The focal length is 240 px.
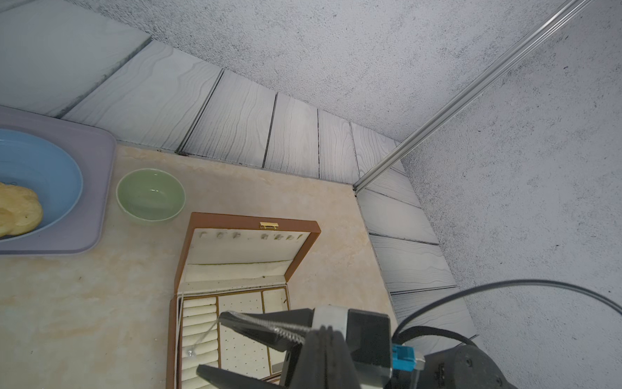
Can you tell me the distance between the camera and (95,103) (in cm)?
48.4

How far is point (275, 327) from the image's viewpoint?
18.4cm

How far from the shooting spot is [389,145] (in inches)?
34.06

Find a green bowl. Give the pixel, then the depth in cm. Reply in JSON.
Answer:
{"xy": [151, 194], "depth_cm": 51.3}

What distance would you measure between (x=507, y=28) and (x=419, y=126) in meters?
0.299

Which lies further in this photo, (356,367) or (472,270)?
(472,270)

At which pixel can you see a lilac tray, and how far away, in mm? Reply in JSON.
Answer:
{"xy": [95, 199], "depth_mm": 468}

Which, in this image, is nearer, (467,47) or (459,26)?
(459,26)

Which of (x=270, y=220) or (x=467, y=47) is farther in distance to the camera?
(x=467, y=47)

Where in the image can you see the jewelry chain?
(264,322)

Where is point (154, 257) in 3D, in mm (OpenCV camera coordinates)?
(-313, 119, 479)

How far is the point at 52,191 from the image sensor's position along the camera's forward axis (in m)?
0.431

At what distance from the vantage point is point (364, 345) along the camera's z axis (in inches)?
4.91

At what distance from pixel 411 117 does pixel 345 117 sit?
236mm

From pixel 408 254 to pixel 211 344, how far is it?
2.138 feet

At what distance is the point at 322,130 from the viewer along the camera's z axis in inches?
28.77

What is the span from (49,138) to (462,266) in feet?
3.389

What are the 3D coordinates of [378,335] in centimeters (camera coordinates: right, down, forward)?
(3.8, 7.4, 13.0)

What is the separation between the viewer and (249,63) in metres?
0.518

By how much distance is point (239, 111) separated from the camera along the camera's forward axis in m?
0.604
